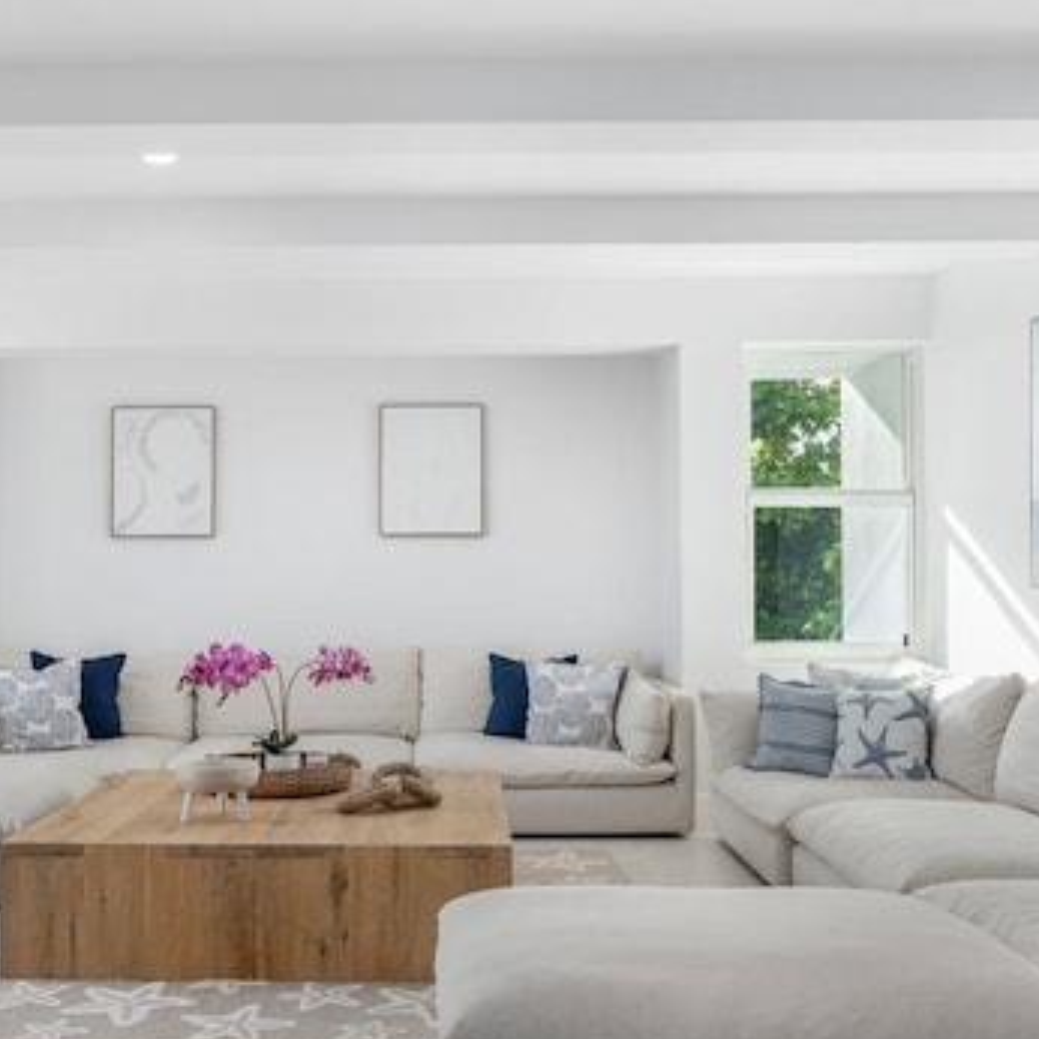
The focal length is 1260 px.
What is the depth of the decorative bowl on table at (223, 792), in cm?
390.0
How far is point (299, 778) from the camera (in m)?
4.262
